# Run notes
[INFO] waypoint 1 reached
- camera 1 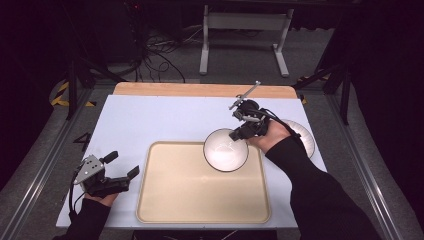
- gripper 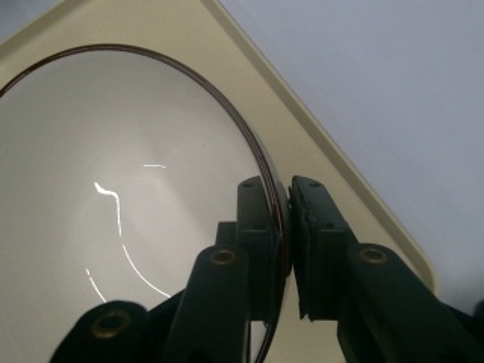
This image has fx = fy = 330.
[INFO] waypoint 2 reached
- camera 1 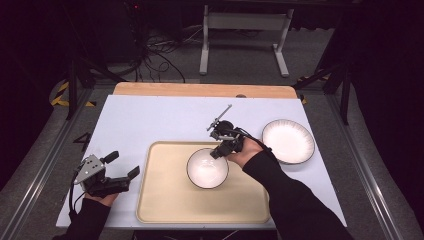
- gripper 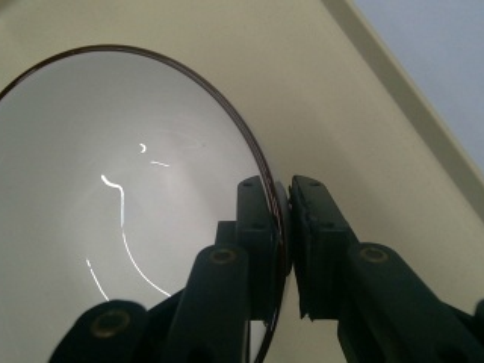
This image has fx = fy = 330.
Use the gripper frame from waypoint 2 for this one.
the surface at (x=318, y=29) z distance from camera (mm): 186
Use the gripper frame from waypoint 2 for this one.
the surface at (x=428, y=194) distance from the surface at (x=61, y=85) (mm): 172
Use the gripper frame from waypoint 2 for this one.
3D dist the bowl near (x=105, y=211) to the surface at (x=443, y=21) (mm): 207
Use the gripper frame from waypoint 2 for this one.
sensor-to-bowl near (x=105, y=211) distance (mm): 162
